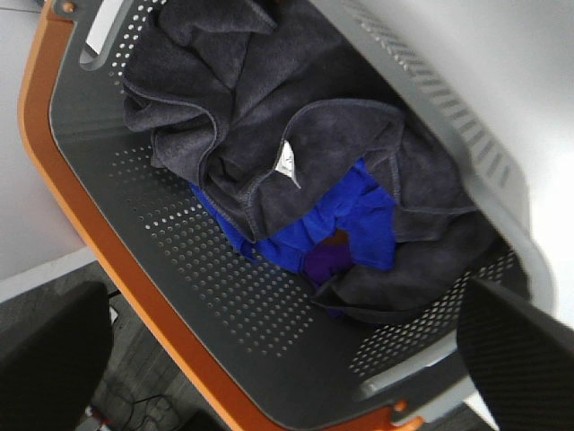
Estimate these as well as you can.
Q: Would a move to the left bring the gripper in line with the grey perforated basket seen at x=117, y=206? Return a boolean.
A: true
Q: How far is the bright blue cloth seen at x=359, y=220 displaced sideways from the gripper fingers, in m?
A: Something like 0.069 m right.
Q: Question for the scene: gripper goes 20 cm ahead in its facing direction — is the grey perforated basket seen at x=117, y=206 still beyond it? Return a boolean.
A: true
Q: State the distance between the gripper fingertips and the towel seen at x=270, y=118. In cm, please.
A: approx 29.3 cm
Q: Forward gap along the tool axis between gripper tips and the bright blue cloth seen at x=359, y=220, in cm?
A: Around 25.8 cm forward.
